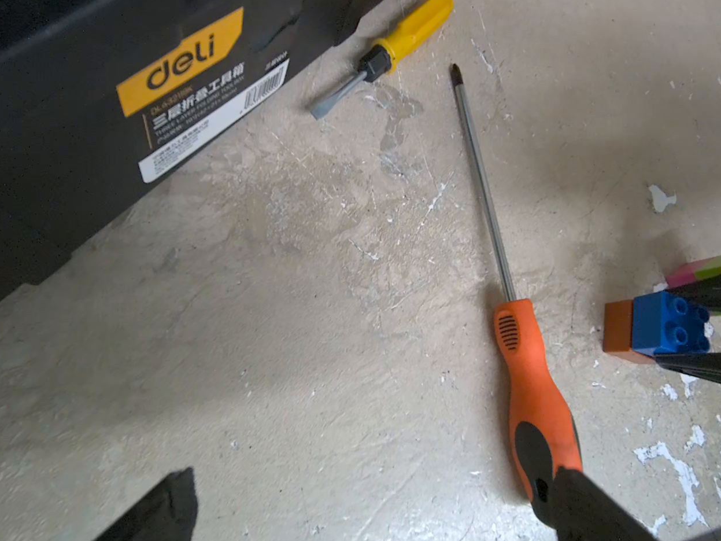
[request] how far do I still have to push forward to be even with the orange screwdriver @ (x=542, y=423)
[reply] 8.1 cm.
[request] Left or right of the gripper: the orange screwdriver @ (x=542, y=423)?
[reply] Right.
